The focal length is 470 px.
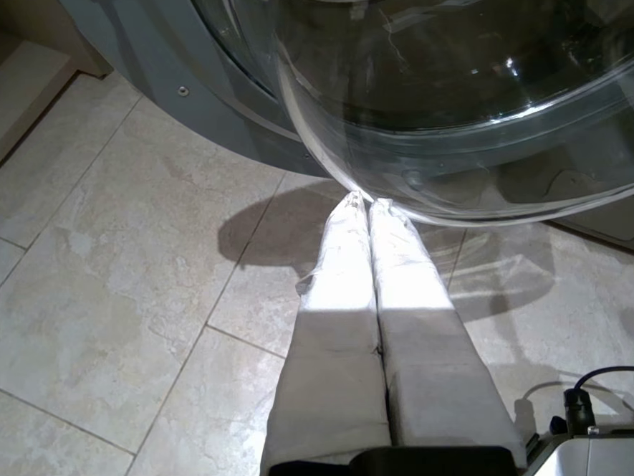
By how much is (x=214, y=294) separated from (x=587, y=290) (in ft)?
2.121

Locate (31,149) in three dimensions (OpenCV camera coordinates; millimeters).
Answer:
(-589, -183, 962)

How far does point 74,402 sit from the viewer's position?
2.457 feet

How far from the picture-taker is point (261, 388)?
74.3 centimetres

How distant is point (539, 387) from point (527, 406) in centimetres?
3.7

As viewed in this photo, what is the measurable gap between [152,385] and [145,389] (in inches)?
0.51

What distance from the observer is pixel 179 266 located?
83.7cm

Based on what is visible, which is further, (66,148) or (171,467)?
(66,148)

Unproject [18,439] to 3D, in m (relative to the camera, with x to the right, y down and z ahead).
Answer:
(-0.474, 0.319, 0.730)

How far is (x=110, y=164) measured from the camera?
0.938 m

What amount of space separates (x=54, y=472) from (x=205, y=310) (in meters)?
0.330

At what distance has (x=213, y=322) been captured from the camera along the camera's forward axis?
791 mm

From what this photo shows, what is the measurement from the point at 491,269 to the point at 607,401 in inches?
10.66

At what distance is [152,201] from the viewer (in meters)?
0.896

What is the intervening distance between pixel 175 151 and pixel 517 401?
772 millimetres

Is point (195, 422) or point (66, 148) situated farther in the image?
point (66, 148)

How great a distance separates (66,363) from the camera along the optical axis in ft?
2.545

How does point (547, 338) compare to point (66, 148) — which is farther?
point (66, 148)

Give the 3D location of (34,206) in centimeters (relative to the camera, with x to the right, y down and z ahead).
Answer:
(-54.8, -6.1, 90.4)

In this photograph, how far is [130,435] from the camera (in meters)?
0.723

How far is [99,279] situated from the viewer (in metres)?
0.834
